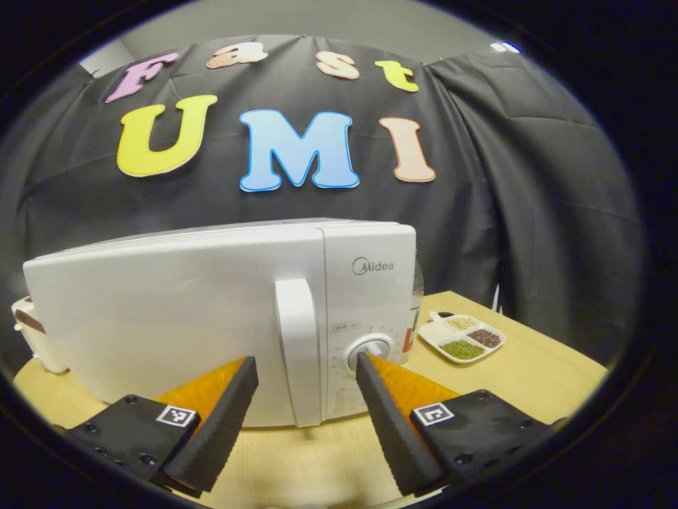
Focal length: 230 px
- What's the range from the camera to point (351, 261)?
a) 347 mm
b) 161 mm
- b
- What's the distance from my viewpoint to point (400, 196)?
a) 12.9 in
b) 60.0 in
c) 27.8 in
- c
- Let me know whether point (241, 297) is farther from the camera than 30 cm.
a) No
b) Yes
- a
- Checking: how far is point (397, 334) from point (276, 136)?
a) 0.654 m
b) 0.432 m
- a
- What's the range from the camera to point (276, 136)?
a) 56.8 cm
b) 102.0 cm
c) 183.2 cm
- a
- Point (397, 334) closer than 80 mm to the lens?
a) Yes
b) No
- b
